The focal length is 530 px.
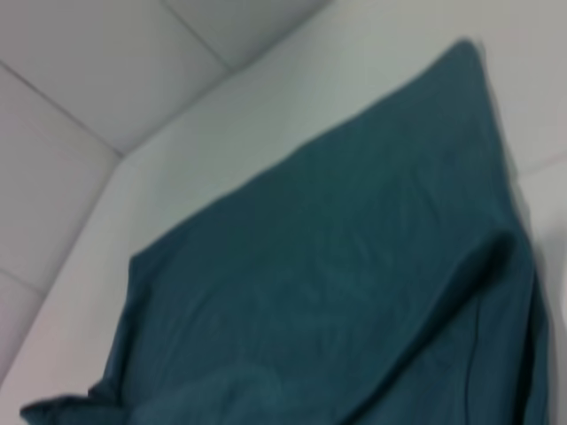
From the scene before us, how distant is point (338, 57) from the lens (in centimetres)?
72.7

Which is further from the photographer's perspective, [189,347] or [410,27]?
[410,27]

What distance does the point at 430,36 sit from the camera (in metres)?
0.586

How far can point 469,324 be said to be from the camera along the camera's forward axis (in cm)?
32.0

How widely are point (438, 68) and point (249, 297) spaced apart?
290 mm

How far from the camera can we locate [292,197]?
577 millimetres

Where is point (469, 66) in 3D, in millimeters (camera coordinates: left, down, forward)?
(-164, -135, 493)

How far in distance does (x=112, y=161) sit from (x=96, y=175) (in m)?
0.059

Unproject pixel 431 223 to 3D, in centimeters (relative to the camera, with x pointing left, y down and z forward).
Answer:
(-10.6, 0.6, 40.1)

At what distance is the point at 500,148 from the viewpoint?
1.314 ft

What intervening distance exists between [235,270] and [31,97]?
2.676ft

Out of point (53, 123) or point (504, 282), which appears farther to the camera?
point (53, 123)

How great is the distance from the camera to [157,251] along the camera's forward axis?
0.746 m

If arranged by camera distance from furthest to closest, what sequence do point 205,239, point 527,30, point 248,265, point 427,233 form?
point 205,239 → point 248,265 → point 527,30 → point 427,233

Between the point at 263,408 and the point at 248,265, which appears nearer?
the point at 263,408

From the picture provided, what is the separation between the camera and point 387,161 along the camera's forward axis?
493 mm

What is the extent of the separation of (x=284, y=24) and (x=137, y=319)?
56.9 cm

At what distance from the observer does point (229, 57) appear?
1012mm

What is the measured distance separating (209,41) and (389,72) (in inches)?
19.46

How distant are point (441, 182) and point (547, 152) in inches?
3.11

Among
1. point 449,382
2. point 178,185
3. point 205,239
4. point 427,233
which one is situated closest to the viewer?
point 449,382

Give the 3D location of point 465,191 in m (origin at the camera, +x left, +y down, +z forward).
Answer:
(-0.130, -0.017, 0.396)

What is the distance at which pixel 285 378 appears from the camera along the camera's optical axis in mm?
406
